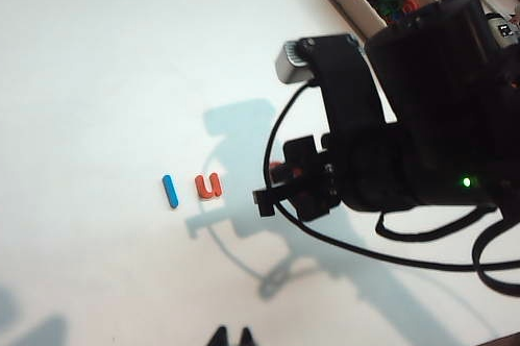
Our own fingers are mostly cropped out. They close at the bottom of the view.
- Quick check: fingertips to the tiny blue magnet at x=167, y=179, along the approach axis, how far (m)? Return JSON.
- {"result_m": 0.308}
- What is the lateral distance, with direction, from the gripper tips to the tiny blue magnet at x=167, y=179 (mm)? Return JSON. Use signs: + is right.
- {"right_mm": -97}
